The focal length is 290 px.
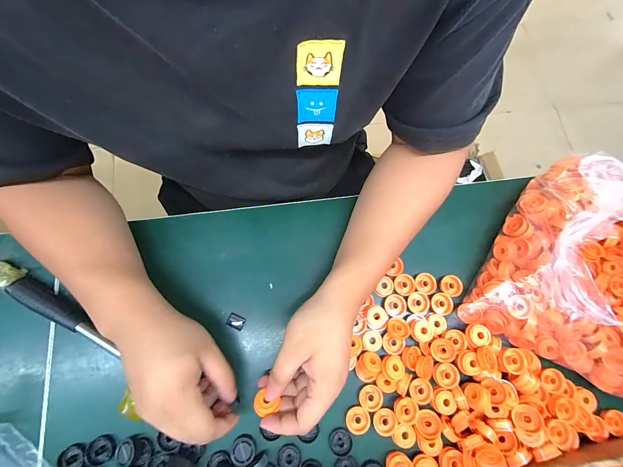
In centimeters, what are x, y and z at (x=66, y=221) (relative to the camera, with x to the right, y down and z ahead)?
(-24.8, -1.2, 29.0)

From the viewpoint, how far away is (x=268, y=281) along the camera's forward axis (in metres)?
0.352

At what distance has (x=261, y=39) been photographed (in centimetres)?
20.1

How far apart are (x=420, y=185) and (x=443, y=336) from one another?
175 millimetres

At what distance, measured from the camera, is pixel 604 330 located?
309mm

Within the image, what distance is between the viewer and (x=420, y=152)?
0.325 metres

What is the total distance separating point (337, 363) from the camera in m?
0.255

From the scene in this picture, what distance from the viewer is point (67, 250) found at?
11.27 inches

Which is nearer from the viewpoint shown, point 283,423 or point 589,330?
point 283,423

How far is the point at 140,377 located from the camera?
239 mm

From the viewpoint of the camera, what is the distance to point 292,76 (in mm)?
231

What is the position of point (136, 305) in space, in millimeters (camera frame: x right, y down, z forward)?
(-160, 66, 262)

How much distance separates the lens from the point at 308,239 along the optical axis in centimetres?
37.2

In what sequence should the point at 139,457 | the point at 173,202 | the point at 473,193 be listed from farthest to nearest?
the point at 173,202, the point at 473,193, the point at 139,457

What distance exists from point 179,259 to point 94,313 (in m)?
0.098

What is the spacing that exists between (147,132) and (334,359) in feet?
0.885

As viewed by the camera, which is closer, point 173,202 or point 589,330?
point 589,330

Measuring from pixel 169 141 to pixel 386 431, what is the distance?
37.6cm

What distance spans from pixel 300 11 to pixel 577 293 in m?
0.369

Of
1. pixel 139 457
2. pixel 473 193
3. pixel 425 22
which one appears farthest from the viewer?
pixel 473 193

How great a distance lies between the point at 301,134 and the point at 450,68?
0.142 m

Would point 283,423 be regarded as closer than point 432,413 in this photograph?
Yes

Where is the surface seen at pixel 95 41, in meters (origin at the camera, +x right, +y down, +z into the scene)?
(-0.142, -0.127, 0.189)
